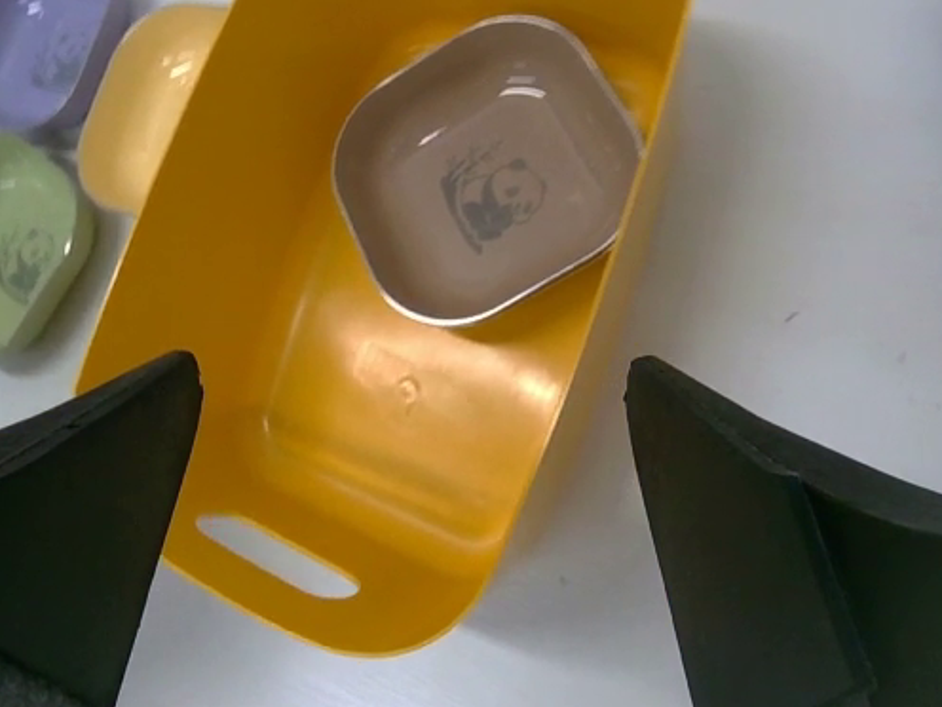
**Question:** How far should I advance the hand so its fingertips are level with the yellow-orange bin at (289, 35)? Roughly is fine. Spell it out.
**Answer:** Two hundred fifty-six millimetres.

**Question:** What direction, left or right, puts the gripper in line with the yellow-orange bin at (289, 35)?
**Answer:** Left.

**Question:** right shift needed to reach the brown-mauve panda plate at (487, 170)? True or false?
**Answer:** True.

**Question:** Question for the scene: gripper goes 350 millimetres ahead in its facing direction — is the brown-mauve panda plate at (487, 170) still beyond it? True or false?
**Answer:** False.

